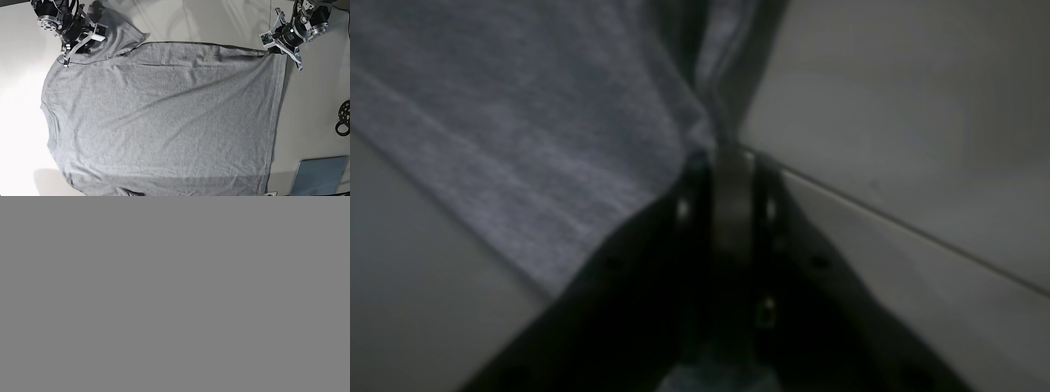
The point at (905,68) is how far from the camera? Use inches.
3.7 inches
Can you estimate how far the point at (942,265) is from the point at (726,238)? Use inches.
1.8 inches
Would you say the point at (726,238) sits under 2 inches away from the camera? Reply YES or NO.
NO
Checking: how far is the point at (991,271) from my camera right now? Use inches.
3.7 inches
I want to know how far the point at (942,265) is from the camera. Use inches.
3.9 inches
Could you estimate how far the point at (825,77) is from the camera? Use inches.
4.0 inches
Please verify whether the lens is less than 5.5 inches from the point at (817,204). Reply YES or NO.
YES
